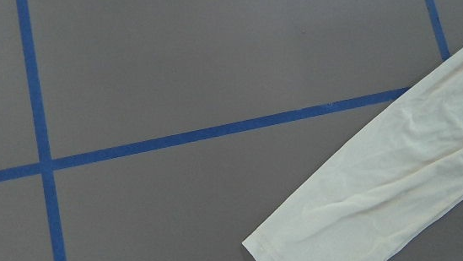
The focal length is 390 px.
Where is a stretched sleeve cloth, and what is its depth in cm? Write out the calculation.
Pixel: (432, 146)
Endpoints: (366, 125), (441, 215)
Apparent span = sqrt((441 - 366)**2 + (215 - 125)**2) = 117 px
Physical span ~ 11.1 cm
Depth = focal length * physical span / apparent span = 390 * 11.1 / 117 = 37.0 cm
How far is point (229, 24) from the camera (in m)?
0.382
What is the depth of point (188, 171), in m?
0.356
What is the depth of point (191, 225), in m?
0.349
